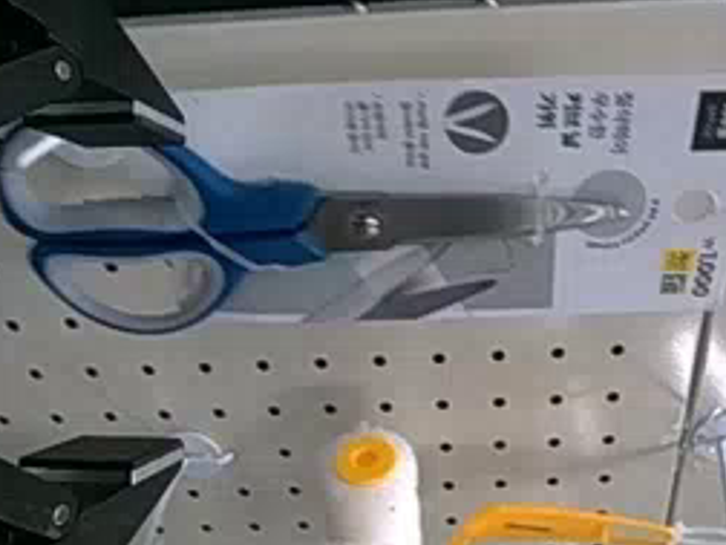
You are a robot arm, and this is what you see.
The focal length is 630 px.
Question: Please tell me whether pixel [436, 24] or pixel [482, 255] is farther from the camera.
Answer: pixel [436, 24]

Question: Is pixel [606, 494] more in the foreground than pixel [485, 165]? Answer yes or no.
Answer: no

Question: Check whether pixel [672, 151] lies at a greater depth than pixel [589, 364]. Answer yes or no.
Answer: no

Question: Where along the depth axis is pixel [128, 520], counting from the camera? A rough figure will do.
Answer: approx. 13cm

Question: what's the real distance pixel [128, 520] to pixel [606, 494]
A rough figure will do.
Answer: approx. 28cm

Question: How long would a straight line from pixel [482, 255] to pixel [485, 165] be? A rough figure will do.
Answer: approx. 3cm

